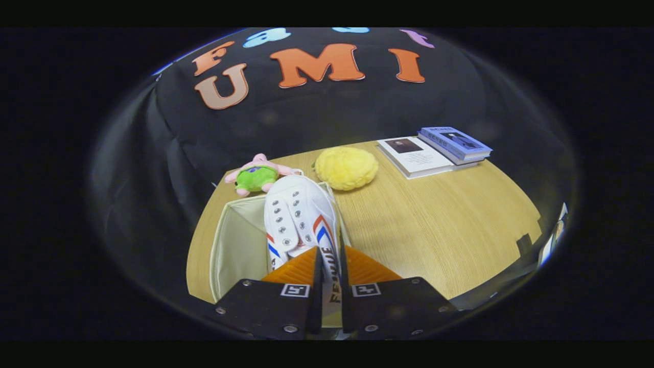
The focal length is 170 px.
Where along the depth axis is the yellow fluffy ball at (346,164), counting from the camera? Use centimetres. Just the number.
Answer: 39.3
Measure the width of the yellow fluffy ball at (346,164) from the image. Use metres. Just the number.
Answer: 0.169
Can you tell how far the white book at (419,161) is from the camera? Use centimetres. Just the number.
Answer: 48.1
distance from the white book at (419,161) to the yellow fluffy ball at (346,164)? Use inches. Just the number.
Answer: 10.4
